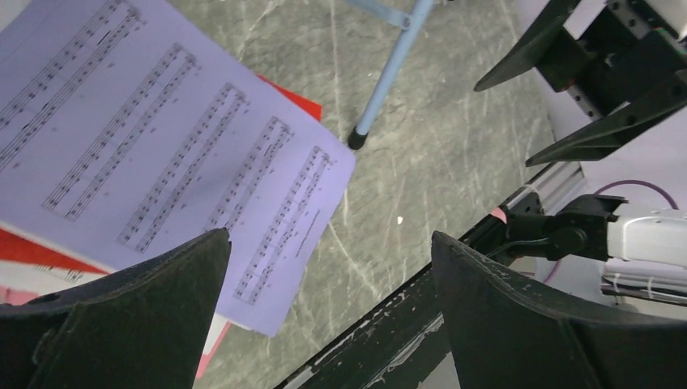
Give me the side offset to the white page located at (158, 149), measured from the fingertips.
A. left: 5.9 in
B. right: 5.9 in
A. left: 5.9 in
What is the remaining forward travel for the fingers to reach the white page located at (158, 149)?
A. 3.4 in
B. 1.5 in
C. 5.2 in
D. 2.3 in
C. 5.2 in
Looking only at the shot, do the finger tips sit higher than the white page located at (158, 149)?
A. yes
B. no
B. no
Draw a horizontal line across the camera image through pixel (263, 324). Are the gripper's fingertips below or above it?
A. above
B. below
A. above
